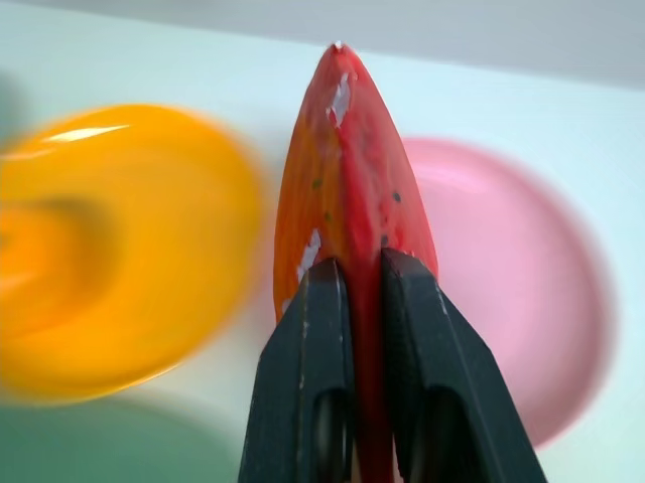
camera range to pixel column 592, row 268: 24.5 cm
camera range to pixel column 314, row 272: 7.8 cm
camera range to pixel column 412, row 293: 7.1 cm
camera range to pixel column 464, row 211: 26.6 cm
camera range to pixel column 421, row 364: 6.1 cm
